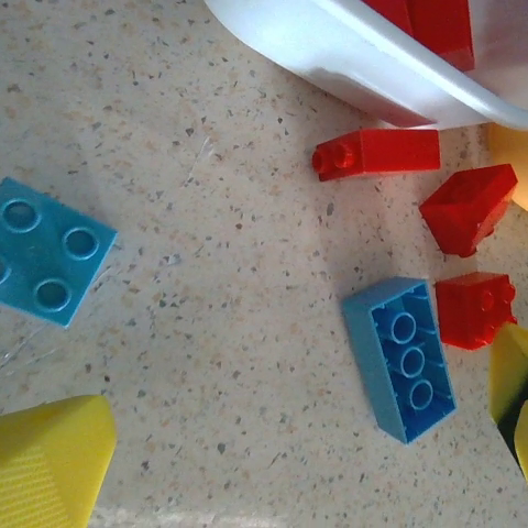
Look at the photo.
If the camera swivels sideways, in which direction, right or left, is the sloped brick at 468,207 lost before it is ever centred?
left
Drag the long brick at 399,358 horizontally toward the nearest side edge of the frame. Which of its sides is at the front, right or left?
right
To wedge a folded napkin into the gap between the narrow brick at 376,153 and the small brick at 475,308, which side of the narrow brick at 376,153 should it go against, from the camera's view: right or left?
right
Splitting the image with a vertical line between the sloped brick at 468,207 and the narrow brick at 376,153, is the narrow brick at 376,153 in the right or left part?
left
